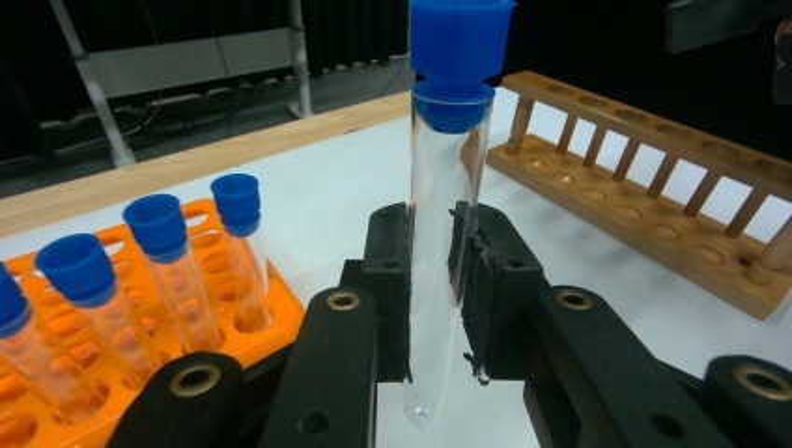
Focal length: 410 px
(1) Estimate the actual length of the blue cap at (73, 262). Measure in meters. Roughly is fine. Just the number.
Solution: 0.02
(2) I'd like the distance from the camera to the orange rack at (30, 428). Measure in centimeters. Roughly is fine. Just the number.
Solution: 14
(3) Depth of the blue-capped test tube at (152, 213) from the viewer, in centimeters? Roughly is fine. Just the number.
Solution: 13
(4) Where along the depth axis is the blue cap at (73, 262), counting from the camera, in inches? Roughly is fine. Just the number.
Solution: 4
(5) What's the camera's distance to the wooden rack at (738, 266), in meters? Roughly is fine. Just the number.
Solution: 0.28
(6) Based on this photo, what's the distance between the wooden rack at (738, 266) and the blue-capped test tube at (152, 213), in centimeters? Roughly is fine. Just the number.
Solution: 35
